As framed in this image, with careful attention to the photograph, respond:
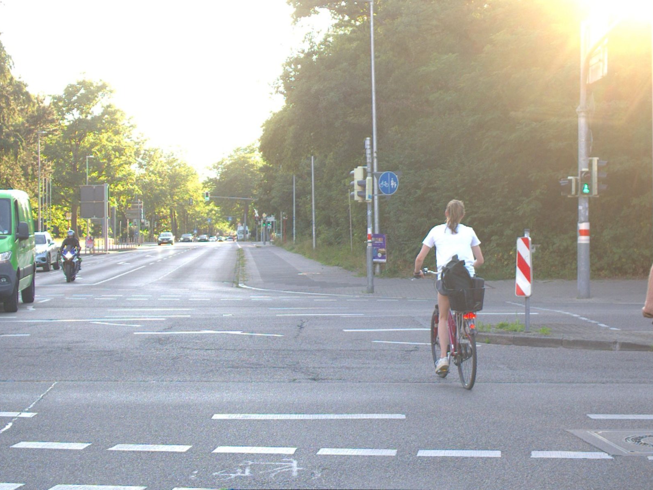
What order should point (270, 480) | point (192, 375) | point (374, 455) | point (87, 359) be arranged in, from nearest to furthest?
point (270, 480)
point (374, 455)
point (192, 375)
point (87, 359)

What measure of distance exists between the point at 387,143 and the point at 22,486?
35.6 metres

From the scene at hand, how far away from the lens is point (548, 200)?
129ft

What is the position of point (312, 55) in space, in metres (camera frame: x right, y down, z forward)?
(-0.52, -6.91, 51.39)

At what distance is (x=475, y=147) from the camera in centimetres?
4161

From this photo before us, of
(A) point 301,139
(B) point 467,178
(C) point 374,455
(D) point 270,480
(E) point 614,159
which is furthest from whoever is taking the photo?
(A) point 301,139

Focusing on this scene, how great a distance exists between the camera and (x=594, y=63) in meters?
36.6

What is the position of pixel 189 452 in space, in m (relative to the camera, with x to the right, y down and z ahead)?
(-0.94, 1.41, 9.57)

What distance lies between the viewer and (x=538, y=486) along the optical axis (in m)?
8.33

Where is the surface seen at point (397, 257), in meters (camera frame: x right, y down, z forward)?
(2.22, 0.39, 43.57)

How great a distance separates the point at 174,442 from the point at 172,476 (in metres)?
1.58

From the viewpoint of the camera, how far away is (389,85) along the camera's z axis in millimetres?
47368

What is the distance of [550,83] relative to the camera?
36.7 metres

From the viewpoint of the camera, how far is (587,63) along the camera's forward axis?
119 feet

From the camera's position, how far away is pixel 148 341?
18.6 metres

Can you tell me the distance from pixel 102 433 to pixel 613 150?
29.3 m

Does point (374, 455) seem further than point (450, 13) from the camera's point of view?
No

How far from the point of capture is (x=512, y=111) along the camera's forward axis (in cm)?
3937

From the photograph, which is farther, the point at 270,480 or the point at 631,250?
the point at 631,250

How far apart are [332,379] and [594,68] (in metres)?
24.3

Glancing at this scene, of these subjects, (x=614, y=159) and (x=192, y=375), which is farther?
(x=614, y=159)

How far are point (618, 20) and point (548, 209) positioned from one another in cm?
958

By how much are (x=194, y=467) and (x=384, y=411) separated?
2926mm
